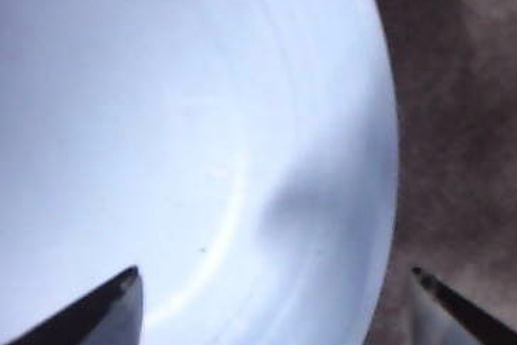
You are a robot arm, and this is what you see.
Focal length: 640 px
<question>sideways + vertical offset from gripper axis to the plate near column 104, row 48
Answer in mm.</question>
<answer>left by 48, up by 38</answer>
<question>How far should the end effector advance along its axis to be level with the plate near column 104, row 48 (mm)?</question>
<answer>55</answer>
